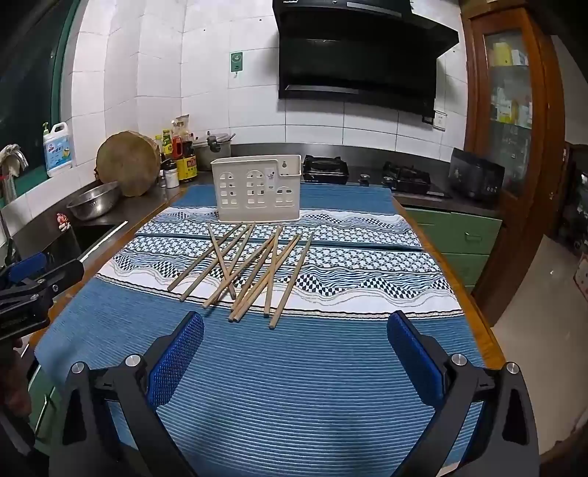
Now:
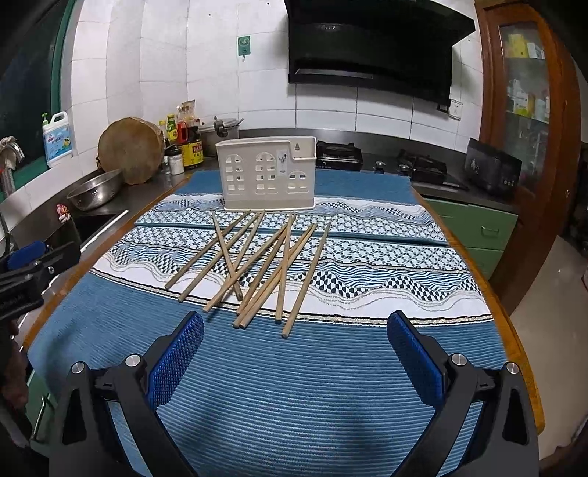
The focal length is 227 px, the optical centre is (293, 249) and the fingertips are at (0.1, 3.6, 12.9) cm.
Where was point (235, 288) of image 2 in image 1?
[229, 289]
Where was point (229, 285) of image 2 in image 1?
[224, 286]
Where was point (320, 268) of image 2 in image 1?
[303, 272]
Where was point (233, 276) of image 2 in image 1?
[228, 279]
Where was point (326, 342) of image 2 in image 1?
[307, 332]
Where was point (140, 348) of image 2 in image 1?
[143, 346]
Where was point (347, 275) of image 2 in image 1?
[326, 278]
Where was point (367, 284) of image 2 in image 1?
[344, 285]
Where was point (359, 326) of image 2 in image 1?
[336, 319]
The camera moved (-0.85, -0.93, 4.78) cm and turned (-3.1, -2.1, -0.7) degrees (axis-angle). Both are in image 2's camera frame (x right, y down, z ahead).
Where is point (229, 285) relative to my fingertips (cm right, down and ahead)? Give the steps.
In image 1: (224, 286)
Lens distortion: too large to triangulate
Depth ≈ 27.1 cm
Right of the camera ≈ -7.9 cm
Down from the camera ≈ 4.4 cm
Offset = (right, down, depth) - fingertips = (-7.9, 4.4, 27.1) - (0.1, 3.6, 12.9) = (-8.0, 0.8, 14.2) cm
Between the fingers? no
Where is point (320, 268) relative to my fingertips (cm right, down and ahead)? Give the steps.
In image 1: (303, 272)
Lens distortion: small
Without the rotation = (303, 272) rotated by (3.1, 2.1, 0.7) degrees = (311, 260)
Parallax in x = 311 - 320 = -9 px, too small to triangulate
Depth ≈ 31.5 cm
Right of the camera ≈ 3.9 cm
Down from the camera ≈ 2.7 cm
Offset = (right, down, depth) - fingertips = (3.9, 2.7, 31.5) - (0.1, 3.6, 12.9) = (3.8, -0.9, 18.6) cm
Between the fingers? no
